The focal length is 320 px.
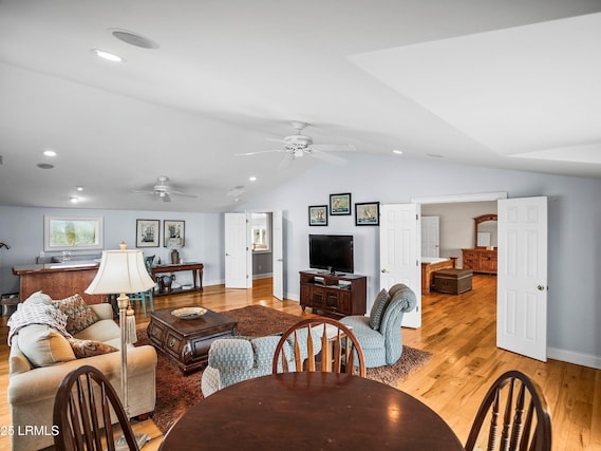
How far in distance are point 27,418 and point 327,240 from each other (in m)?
4.59

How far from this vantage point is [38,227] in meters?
6.51

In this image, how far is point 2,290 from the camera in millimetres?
6113

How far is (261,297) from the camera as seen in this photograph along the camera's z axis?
7.24 metres

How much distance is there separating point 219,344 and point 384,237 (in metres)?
3.71

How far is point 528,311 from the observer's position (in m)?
3.81

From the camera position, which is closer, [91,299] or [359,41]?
[359,41]

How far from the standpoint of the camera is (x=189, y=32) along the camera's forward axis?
1.58 metres

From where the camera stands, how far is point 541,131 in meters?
2.22

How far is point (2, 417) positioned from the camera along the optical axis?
9.07ft

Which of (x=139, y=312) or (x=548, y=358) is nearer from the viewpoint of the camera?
(x=548, y=358)

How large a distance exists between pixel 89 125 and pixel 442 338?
530 cm

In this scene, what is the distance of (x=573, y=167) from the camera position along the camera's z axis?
9.62 feet

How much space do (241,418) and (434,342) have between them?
12.3 ft

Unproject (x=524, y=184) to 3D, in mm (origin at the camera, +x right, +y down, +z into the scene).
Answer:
(2855, -525, 4015)

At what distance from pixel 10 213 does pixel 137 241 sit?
2.23 m

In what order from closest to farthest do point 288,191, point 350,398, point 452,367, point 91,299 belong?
1. point 350,398
2. point 452,367
3. point 91,299
4. point 288,191

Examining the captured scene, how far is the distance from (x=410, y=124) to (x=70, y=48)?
95.1 inches

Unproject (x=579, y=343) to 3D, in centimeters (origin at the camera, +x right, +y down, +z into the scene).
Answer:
(323, 137, 362)

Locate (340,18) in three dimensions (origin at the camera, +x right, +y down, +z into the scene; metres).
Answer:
(0.15, -0.78, 1.21)

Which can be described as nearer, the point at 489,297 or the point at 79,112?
the point at 79,112

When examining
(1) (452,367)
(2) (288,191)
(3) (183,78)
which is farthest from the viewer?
(2) (288,191)

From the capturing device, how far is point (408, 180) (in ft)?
17.1
